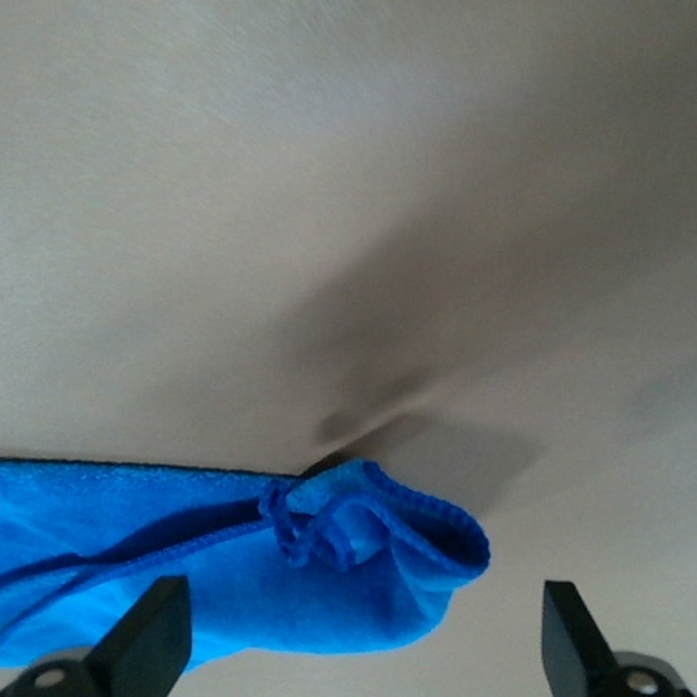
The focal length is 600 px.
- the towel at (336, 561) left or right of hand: Left.
